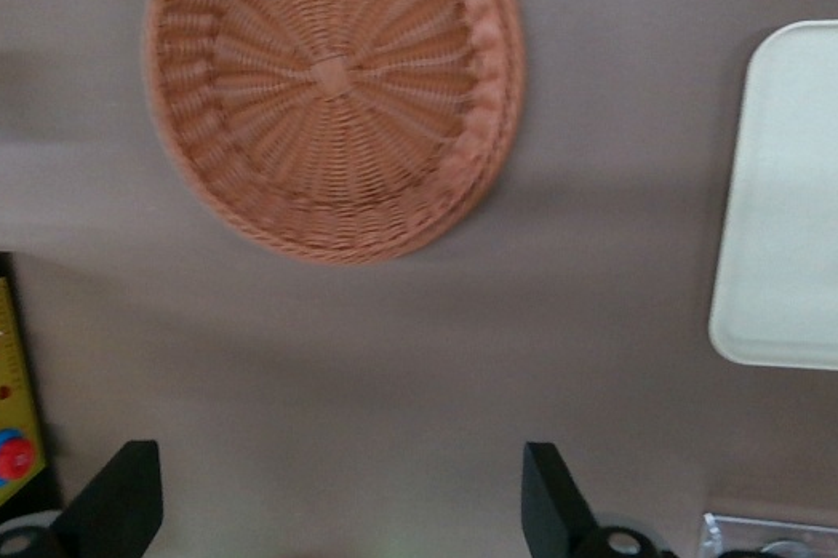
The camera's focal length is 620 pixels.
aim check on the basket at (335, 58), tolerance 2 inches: No.
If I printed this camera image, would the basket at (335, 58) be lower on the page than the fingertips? No.
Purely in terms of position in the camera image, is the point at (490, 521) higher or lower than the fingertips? Lower.
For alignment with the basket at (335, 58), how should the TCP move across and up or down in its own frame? 1.3 inches to the left, 5.9 inches up.
